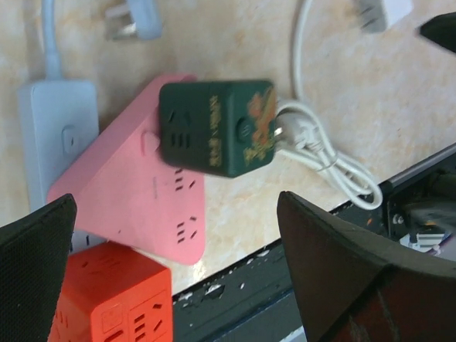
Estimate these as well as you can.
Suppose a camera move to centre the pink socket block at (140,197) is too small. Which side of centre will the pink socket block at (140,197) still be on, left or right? left
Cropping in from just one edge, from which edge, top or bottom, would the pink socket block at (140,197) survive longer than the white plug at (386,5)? top
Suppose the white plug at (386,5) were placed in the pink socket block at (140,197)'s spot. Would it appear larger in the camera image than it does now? yes
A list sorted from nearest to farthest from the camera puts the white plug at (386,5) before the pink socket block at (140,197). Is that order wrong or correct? wrong
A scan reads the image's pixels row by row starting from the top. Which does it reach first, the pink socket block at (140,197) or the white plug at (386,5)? the white plug
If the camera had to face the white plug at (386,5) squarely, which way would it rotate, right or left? right
